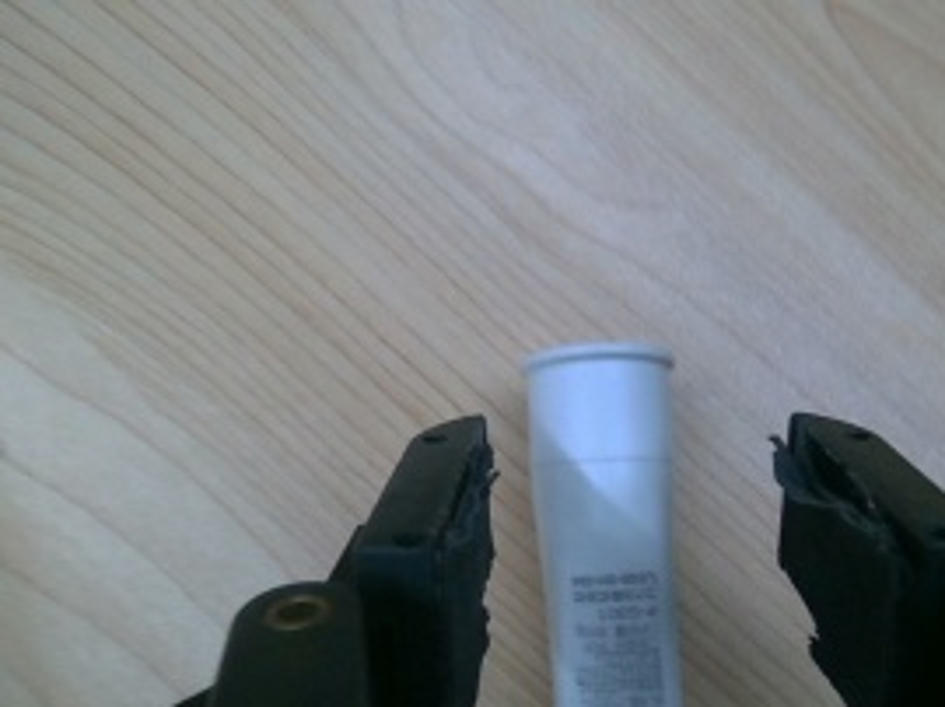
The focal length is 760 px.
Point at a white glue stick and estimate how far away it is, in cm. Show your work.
Pixel: (596, 383)
Edge pixels: (549, 593), (675, 588)
Span in the image = √((675 - 549)² + (593 - 588)²) = 126 px
Actual span ≈ 2.0 cm
Depth = focal length · actual span / span in the image = 760 · 2.0 / 126 = 12.1 cm
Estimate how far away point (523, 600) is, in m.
0.14
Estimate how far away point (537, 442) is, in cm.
12.3
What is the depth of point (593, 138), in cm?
15.4
